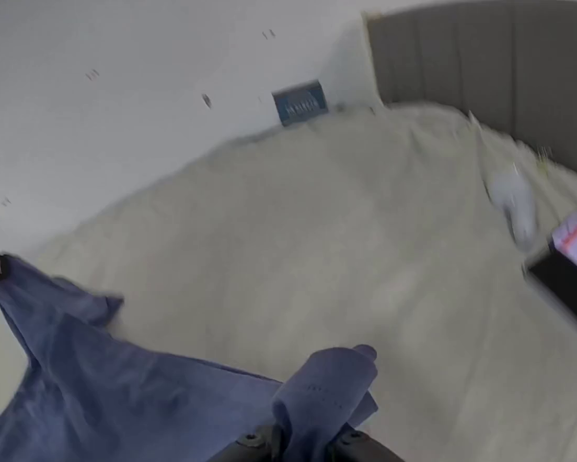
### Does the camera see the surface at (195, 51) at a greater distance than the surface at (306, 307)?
yes

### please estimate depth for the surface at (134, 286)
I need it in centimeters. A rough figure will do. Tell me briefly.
Approximately 44 centimeters.

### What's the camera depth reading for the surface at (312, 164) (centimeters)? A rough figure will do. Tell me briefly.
It's about 60 centimeters away.

